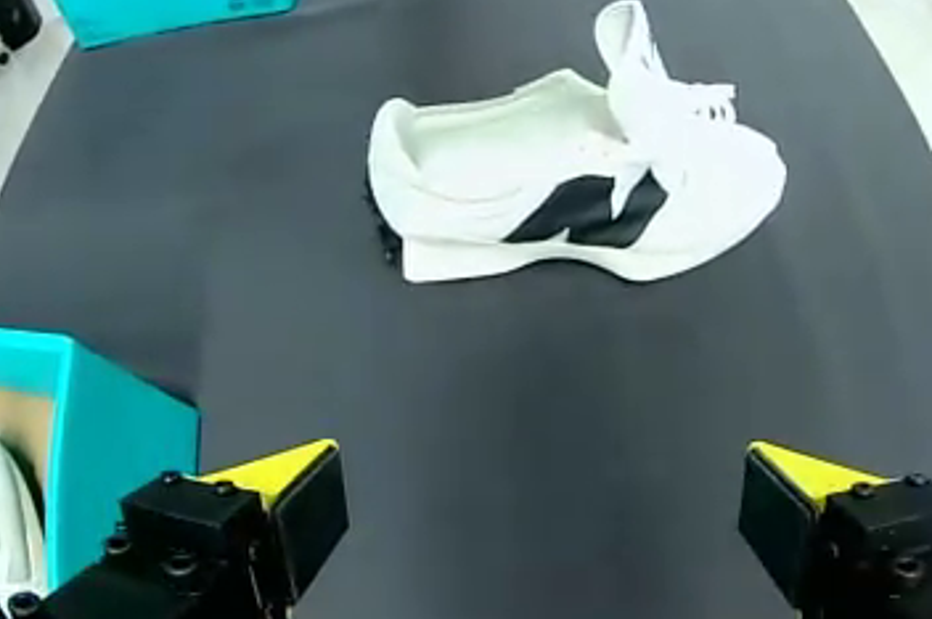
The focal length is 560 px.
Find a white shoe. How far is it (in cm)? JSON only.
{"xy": [636, 181], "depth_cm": 33.5}
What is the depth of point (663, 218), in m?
0.36
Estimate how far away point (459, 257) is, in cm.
35.6
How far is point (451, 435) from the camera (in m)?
0.33
